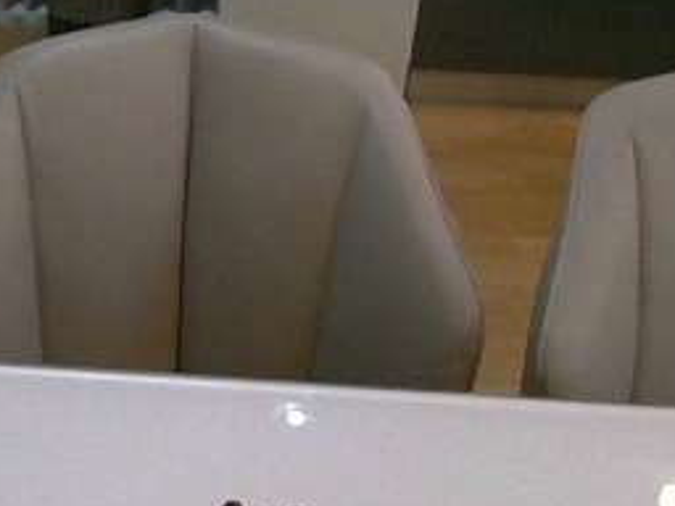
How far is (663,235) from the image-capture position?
87.9 cm

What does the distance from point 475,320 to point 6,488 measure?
0.382 metres

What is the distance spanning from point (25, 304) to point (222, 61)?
25.6 cm

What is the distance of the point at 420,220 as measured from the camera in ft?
2.762

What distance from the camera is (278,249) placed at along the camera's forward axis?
2.886 feet

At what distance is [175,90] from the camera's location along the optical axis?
2.803ft

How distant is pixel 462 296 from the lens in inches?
32.57

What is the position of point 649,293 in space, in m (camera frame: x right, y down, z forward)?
(0.242, 0.034, 0.877)

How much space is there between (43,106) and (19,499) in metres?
0.346

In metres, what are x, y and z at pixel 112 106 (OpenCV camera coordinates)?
(-0.182, -0.118, 0.839)

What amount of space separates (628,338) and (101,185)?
0.434 m

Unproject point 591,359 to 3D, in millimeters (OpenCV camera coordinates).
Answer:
(187, 81, 822)

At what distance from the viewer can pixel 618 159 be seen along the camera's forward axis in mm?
871

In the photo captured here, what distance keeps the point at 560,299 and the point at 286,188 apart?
0.754 ft

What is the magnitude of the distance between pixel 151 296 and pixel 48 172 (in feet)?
0.448

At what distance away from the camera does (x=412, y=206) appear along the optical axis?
0.845 m

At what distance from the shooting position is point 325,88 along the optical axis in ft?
2.830

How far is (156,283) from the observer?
0.880 m
